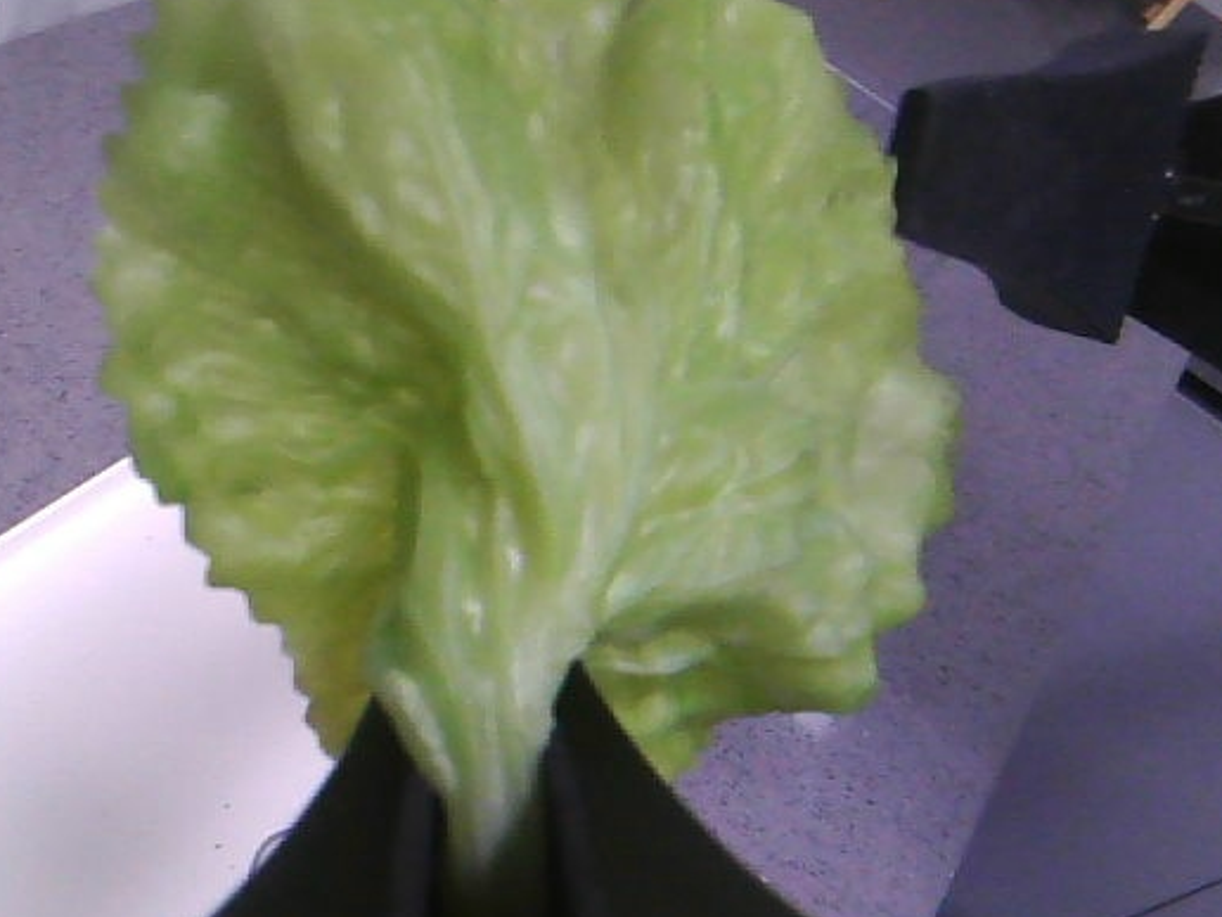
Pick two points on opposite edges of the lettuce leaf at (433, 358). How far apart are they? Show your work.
Real size: about 8.2 cm
Endpoints: (150, 478), (887, 166)
Apparent size = sqrt((887 - 150)^2 + (478 - 166)^2) = 800 px
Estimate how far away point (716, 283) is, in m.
0.11
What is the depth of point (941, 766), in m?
0.54
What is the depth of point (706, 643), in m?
0.12
